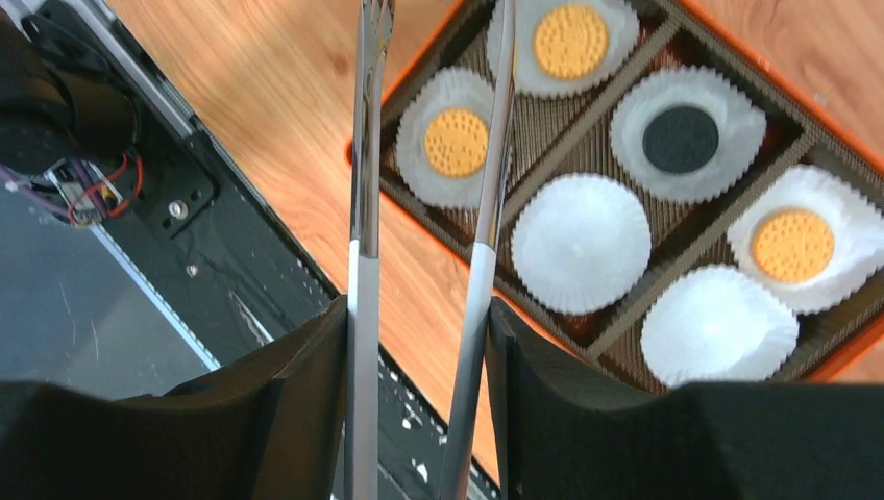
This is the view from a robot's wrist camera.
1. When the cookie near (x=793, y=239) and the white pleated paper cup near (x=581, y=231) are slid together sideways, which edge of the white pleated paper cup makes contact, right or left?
Right
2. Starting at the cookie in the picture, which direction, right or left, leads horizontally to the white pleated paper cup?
Left
